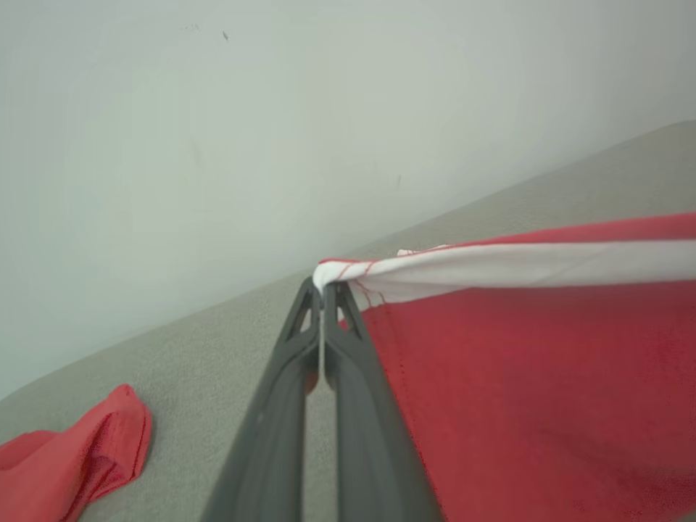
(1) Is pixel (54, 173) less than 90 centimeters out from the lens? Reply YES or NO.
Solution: YES
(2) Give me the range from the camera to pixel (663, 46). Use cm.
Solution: Depth: 64.9 centimeters.
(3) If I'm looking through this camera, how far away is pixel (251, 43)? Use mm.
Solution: Looks like 437 millimeters.
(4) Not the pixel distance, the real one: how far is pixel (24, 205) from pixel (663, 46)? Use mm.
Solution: Straight line: 1054 millimeters.
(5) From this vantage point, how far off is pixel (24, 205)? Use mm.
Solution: Looks like 409 millimeters.
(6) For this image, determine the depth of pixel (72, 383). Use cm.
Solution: About 32.7 centimeters.
